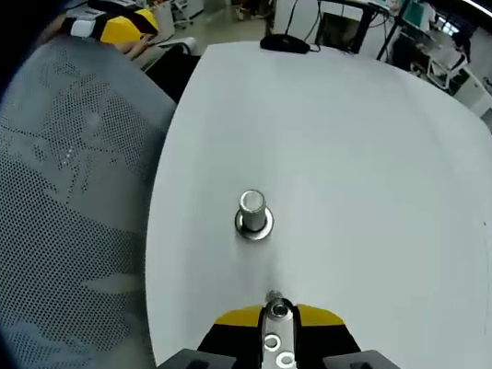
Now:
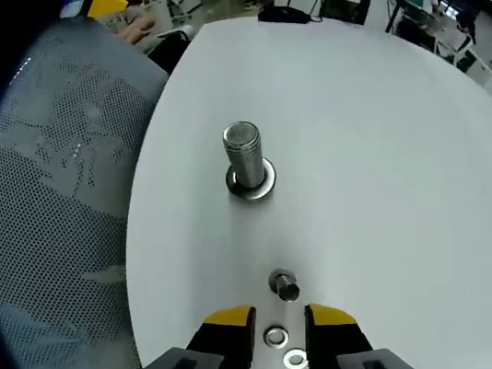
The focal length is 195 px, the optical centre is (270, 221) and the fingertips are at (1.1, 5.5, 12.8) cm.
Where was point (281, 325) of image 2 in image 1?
[274, 331]
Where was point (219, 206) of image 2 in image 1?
[226, 242]
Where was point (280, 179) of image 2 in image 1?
[277, 221]
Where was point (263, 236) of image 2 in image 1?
[262, 269]
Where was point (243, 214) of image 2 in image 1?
[246, 251]
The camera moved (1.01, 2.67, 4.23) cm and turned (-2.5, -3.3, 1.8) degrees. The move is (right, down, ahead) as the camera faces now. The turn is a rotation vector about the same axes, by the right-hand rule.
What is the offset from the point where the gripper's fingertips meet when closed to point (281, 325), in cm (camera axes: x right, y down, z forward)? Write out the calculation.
Same point in image 1: (274, 331)
Lens distortion: too large to triangulate
Depth ≈ 13.6 cm
Right of the camera ≈ 0.9 cm
Down from the camera ≈ 8.1 cm
From the fingertips = (right, down, depth) − fingertips = (0.9, 8.1, 13.6) − (1.1, 5.5, 12.8) = (-0.2, 2.6, 0.8) cm
Between the fingers? no
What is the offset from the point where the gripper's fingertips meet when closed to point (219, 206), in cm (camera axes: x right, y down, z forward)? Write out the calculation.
Same point in image 1: (226, 242)
Lens distortion: small
With the camera's turn undone = (226, 242) rotated by (2.5, 3.3, -1.8) degrees = (238, 234)
Parallax in y = 234 − 206 = 28 px
Pixels from centre = 234 − 221 = 13 px
Depth = (focal length × move down − pixels from centre × move ahead) ÷ parallax = (195 × 2.67 − 13 × 4.23) ÷ 28 = (520.65 − 54.99) ÷ 28 = 465.66 ÷ 28 = 16.6 cm
Right of the camera = (x − centre x) × depth ÷ focal length = (219 − 270) × 16.6 ÷ 195 = -4.3 cm
Down from the camera = (y − centre y) × depth ÷ focal length = (206 − 221) × 16.6 ÷ 195 = -1.3 cm
From the fingertips = (right, down, depth) − fingertips = (-4.3, -1.3, 16.6) − (1.1, 5.5, 12.8) = (-5.4, -6.8, 3.8) cm
Between the fingers? no
